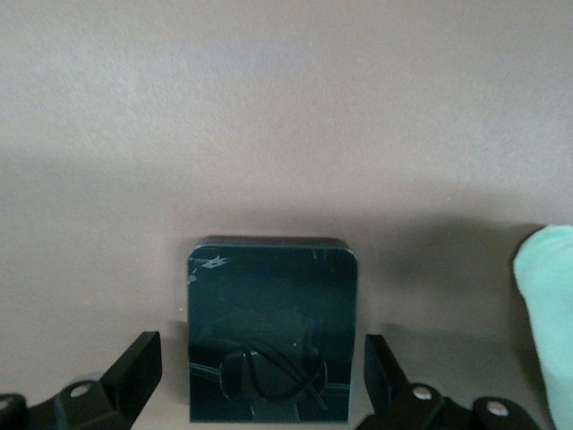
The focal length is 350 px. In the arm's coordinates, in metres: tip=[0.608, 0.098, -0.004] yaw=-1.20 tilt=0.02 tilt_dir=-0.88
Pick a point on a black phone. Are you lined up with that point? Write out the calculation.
Black phone: at (272, 327)
Going straight down, the gripper lands at: (265, 342)
Offset right in the image ≈ 0.004 m
Offset up in the image ≈ 0.016 m
Image right, in the arm's axes = (cos(yaw), sin(yaw)) = (cos(-1.20), sin(-1.20)) = (0.362, -0.932)
Image up, in the arm's axes = (-sin(yaw), cos(yaw)) = (0.932, 0.362)
Move = offset right × image right + offset up × image up = 0.004 × (0.362, -0.932) + 0.016 × (0.932, 0.362) = (0.016, 0.002) m
New position = tip + move = (0.608, 0.098) + (0.016, 0.002) = (0.624, 0.100) m
Length of the move = √(0.016² + 0.002²) = 0.016 m
Lined up (within 0.02 m)? 0.016 < 0.02, so yes
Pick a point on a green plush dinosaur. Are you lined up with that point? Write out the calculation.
Green plush dinosaur: at (551, 313)
Going straight down, the gripper lands at: (265, 342)
Offset right in the image ≈ 0.114 m
Offset up in the image ≈ 0.023 m
Image right, in the arm's axes = (cos(yaw), sin(yaw)) = (cos(-1.20), sin(-1.20)) = (0.362, -0.932)
Image up, in the arm's axes = (-sin(yaw), cos(yaw)) = (0.932, 0.362)
Move = offset right × image right + offset up × image up = 0.114 × (0.362, -0.932) + 0.023 × (0.932, 0.362) = (0.063, -0.098) m
New position = tip + move = (0.608, 0.098) + (0.063, -0.098) = (0.671, 0.000) m
Length of the move = √(0.063² + (-0.098)²) = 0.117 m
Lined up (within 0.02 m)? 0.117 ≥ 0.02, so no
